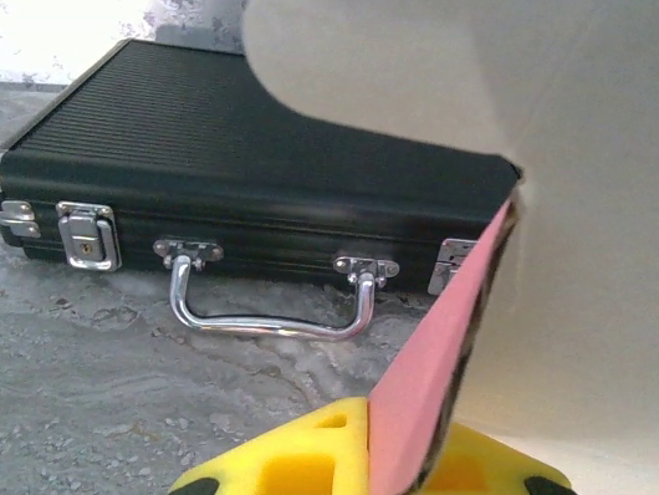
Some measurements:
Which of the spot at pixel column 178, row 222 or the spot at pixel column 276, row 447 is the shorter distance from the camera? The spot at pixel column 276, row 447.
How far is the spot at pixel column 231, row 234 located from the spot at pixel column 31, row 427 in m? 0.119 m.
Need depth of the spot at pixel column 246, row 398 from the camera. I need it in m. 0.229 m.
Compared with the spot at pixel column 231, row 234, is the spot at pixel column 85, row 37 closer to the camera? Write 1 for yes and 0 for no. 0
How far does the camera sit from the spot at pixel column 31, row 427 in m? 0.209 m.
How far is the spot at pixel column 193, row 301 from me, looking through this camera in m? 0.272 m.
What's the as-the-crow-flies distance from the spot at pixel column 276, row 447 to the spot at pixel column 193, row 301 in m? 0.211 m.
